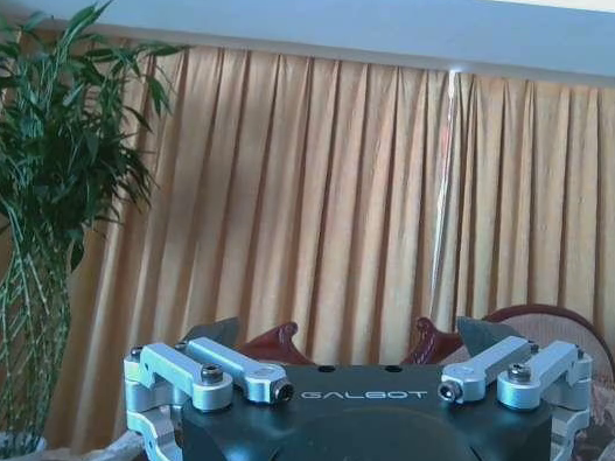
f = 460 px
- camera-to-spot at [82, 130] distance: 1.74 meters.
- depth of the spot at [558, 18]: 1.84 meters.
- lens-to-spot at [588, 315] distance: 2.39 meters.
- the spot at [333, 302] depth (from camera): 2.46 meters.
- viewer distance to the spot at [486, 188]: 2.54 meters.
- distance between the spot at [397, 109] and the spot at [558, 18]: 0.94 meters.
